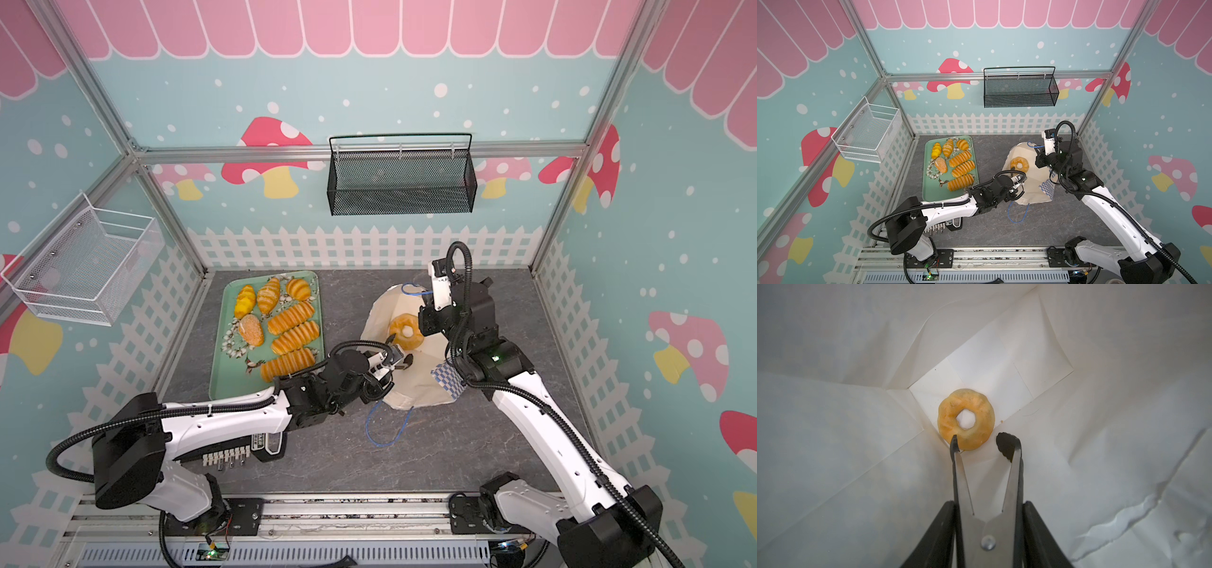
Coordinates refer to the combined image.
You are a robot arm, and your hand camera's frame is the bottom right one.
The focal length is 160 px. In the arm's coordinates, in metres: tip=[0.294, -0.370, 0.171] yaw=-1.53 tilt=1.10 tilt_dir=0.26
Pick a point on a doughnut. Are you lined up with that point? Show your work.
Doughnut: at (966, 423)
Where the gripper would land, going straight down: (986, 513)
Error right in the image ≈ -0.068 m
Error up in the image ≈ 0.128 m
Image right, in the arm's axes = (cos(yaw), sin(yaw)) = (cos(-1.53), sin(-1.53)) = (0.041, -0.999)
Image up, in the arm's axes = (-sin(yaw), cos(yaw)) = (0.999, 0.041)
Move = error right × image right + error up × image up = -0.068 × (0.041, -0.999) + 0.128 × (0.999, 0.041) = (0.125, 0.073) m
Goal = tip + move = (0.294, -0.370) + (0.125, 0.073) = (0.419, -0.297) m
Length of the move = √(0.125² + 0.073²) = 0.145 m
Lined up (within 0.02 m)? 0.145 ≥ 0.02, so no
